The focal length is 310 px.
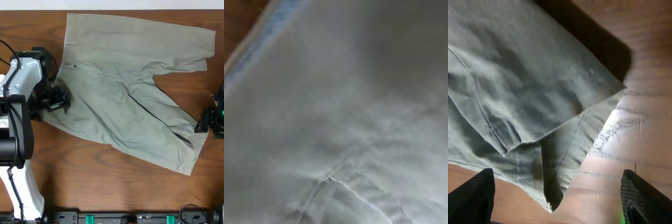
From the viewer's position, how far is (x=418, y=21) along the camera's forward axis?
0.063 meters

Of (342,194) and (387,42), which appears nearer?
(387,42)

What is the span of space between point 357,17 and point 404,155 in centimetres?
3.9

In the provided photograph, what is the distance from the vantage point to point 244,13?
67mm

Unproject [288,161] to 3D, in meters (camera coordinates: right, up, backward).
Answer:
(-0.012, -0.012, -0.078)

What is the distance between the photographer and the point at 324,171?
8.4 centimetres

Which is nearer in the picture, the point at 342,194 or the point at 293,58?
the point at 293,58

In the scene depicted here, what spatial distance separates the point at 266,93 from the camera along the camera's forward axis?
2.57 inches

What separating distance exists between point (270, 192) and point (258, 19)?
0.043 metres

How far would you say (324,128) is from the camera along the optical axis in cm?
7.5

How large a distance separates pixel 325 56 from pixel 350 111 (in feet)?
0.052

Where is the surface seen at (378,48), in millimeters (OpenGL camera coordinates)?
(9, 13, -65)

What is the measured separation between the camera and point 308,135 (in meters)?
0.075

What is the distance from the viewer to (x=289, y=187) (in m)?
0.082

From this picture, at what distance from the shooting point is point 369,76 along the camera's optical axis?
0.069m

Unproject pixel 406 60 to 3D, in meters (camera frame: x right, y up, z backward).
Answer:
(0.015, 0.011, -0.068)

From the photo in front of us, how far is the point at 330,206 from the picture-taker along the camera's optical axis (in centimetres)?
9.1

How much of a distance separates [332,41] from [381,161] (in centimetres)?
3.7

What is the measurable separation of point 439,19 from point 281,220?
0.065 meters
